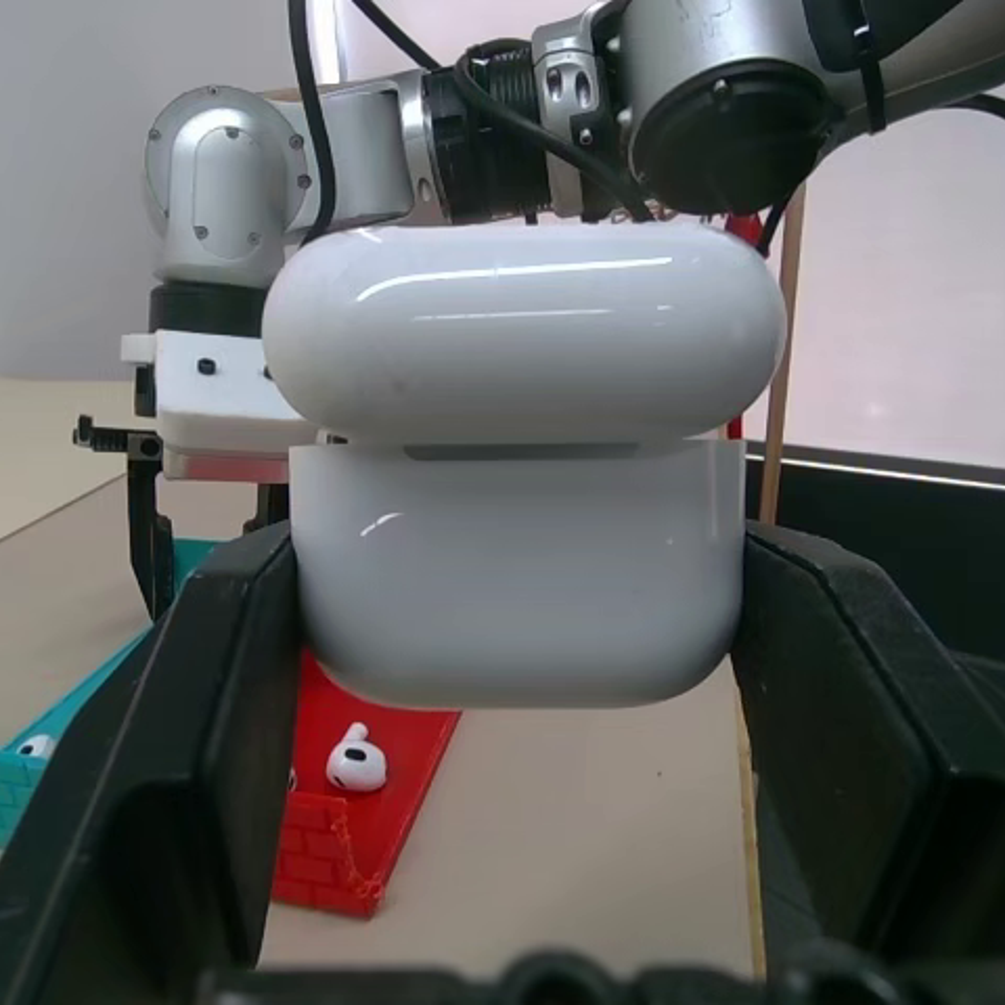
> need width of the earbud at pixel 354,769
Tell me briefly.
A gripper closing on the earbud at pixel 354,769 needs an opening of about 16 millimetres.
